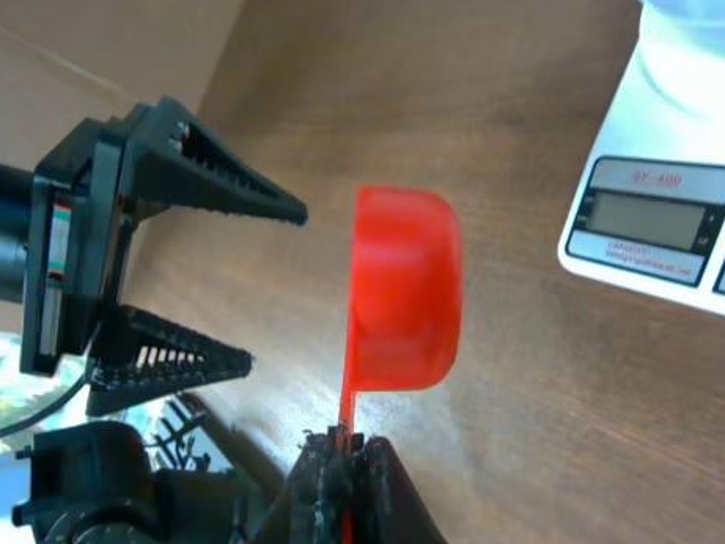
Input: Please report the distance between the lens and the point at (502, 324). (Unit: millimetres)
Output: The depth is 309 millimetres.
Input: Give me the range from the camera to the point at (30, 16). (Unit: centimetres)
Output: Maybe 71.6 centimetres.
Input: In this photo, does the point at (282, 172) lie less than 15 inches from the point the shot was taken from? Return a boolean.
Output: false
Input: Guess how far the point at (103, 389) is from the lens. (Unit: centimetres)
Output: The depth is 22.9 centimetres.
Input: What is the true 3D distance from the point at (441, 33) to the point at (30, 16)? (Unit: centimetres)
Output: About 62.5 centimetres apart.
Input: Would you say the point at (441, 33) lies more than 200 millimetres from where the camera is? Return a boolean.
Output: true
